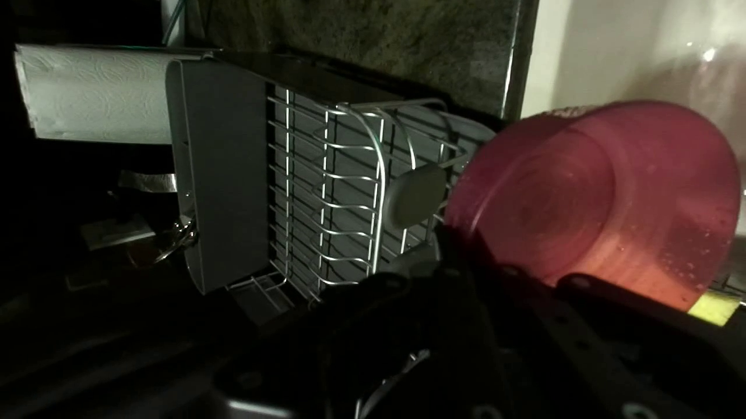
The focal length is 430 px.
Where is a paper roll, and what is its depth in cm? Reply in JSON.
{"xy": [98, 96], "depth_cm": 59.8}
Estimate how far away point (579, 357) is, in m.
0.09
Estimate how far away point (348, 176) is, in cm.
45.0
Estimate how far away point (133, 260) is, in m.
0.78
